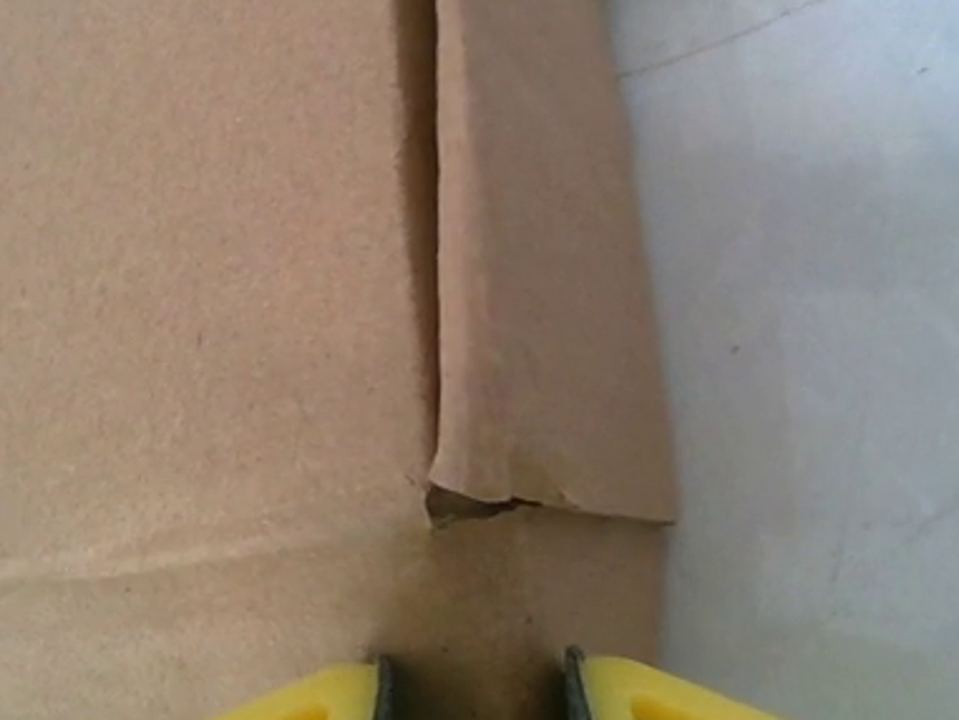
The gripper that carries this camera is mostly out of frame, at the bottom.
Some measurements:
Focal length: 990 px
**Question:** Align with the cardboard near (157, 225): left or right?
**Answer:** left

**Question:** you need to point at the cardboard near (157, 225) - up or down in your camera picture?
**Answer:** up

**Question:** Report the distance the cardboard near (157, 225) lies ahead of the fingertips along the gripper's heading.
**Answer:** approximately 0.046 m

